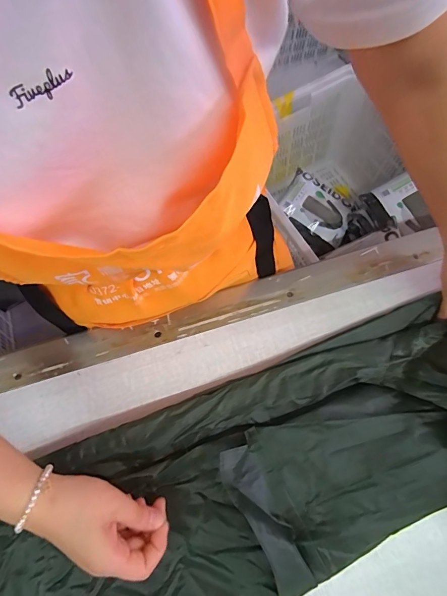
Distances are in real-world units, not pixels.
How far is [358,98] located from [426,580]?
1336mm

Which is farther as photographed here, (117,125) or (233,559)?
(233,559)

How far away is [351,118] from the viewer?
51.79 inches

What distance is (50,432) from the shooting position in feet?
1.409

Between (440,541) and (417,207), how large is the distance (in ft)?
2.887

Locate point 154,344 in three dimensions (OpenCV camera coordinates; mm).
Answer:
(-88, 59, 467)

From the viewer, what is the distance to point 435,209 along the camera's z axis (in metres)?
0.365

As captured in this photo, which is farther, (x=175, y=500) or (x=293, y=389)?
(x=293, y=389)

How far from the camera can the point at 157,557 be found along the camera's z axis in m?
0.317

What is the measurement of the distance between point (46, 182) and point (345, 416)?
1.108 feet

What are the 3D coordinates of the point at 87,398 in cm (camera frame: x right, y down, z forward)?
(-16.5, 12.1, 44.2)

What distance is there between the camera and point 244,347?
46.1cm

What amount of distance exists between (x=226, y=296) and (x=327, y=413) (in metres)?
0.192

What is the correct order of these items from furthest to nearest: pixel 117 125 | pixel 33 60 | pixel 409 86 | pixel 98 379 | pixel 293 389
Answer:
pixel 98 379 → pixel 293 389 → pixel 409 86 → pixel 117 125 → pixel 33 60

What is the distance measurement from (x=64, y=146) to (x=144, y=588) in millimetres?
375

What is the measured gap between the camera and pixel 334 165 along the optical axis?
4.730 ft

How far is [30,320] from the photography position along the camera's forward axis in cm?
136.8

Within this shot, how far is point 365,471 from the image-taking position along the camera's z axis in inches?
14.09

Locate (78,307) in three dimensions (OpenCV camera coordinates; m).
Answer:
(-0.161, 0.011, 0.407)

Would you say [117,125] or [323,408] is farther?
[323,408]

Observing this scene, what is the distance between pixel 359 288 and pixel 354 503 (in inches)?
10.06

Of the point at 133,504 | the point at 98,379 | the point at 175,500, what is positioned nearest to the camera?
the point at 133,504

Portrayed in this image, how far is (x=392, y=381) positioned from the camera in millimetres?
406
